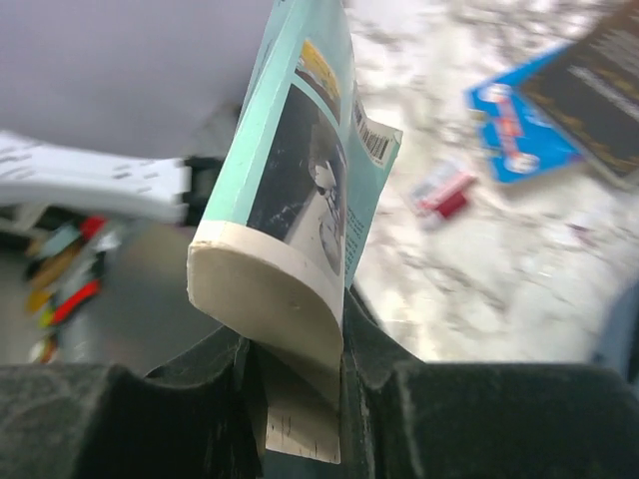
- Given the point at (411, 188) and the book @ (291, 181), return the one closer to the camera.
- The book @ (291, 181) is closer.
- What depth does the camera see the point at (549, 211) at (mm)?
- Somewhere near 371 mm.
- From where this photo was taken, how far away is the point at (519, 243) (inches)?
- 14.9 in.
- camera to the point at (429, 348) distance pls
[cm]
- That's 8.4 cm.
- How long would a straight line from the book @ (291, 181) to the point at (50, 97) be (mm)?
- Roughly 674 mm in a straight line.
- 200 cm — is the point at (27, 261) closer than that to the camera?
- No.
